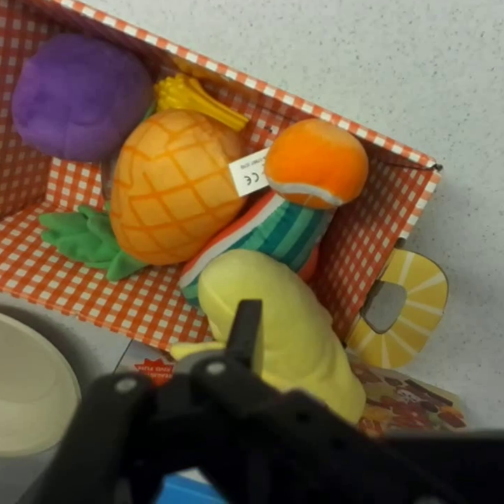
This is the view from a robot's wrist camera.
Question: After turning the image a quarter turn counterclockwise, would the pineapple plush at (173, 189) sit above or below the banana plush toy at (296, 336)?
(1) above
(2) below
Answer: (2)

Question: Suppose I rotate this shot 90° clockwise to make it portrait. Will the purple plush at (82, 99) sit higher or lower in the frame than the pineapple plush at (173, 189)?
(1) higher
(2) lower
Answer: (1)

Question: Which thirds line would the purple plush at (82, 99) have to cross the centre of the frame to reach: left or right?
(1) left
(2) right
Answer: (2)

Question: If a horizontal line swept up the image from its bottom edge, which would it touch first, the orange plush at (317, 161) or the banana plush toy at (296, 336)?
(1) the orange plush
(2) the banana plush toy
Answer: (2)

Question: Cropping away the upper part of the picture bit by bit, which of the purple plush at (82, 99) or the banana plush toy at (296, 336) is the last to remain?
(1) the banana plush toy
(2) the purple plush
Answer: (1)

